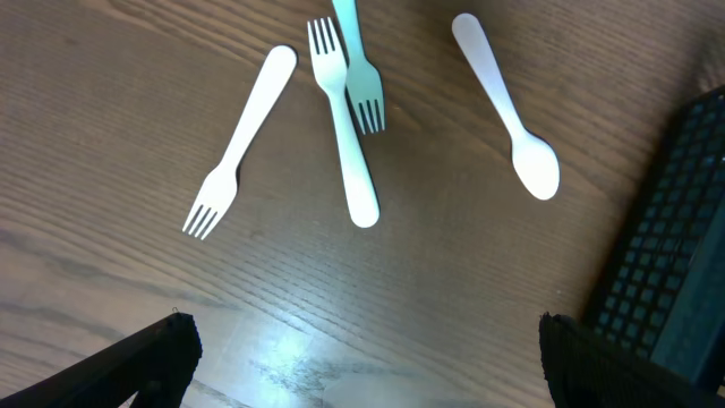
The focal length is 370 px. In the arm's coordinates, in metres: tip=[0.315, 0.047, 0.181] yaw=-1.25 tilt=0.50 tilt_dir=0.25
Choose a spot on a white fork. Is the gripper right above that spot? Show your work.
White fork: pixel (215, 197)
Going straight down, the gripper lands at: (353, 257)
Gap right in the image ≈ -0.108 m
Gap up in the image ≈ 0.044 m
Image right, in the arm's axes = (cos(yaw), sin(yaw)) = (cos(-1.25), sin(-1.25)) = (0.315, -0.949)
Image up, in the arm's axes = (-sin(yaw), cos(yaw)) = (0.949, 0.315)
Move = gap right × image right + gap up × image up = -0.108 × (0.315, -0.949) + 0.044 × (0.949, 0.315) = (0.008, 0.116) m
New position = tip + move = (0.315, 0.047) + (0.008, 0.116) = (0.323, 0.163) m
Distance to move = √(0.008² + 0.116²) = 0.116 m
Lined up (within 0.02 m)? 0.116 ≥ 0.02, so no
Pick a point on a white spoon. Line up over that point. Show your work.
White spoon: pixel (535, 160)
Going straight down, the gripper lands at: (353, 257)
Gap right in the image ≈ 0.140 m
Gap up in the image ≈ 0.077 m
Image right, in the arm's axes = (cos(yaw), sin(yaw)) = (cos(-1.25), sin(-1.25)) = (0.315, -0.949)
Image up, in the arm's axes = (-sin(yaw), cos(yaw)) = (0.949, 0.315)
Move = gap right × image right + gap up × image up = 0.140 × (0.315, -0.949) + 0.077 × (0.949, 0.315) = (0.117, -0.109) m
New position = tip + move = (0.315, 0.047) + (0.117, -0.109) = (0.432, -0.062) m
Distance to move = √(0.117² + (-0.109)²) = 0.160 m
Already lined up (within 0.02 m)? 0.160 ≥ 0.02, so no
